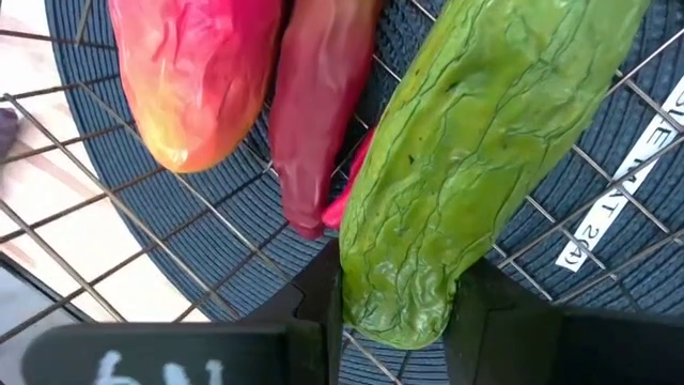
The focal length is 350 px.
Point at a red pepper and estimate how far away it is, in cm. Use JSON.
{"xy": [326, 51], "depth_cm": 13.2}
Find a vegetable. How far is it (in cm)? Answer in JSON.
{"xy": [495, 102], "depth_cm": 6.5}
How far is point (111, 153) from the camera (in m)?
0.235
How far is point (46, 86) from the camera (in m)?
0.240
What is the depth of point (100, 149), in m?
0.237
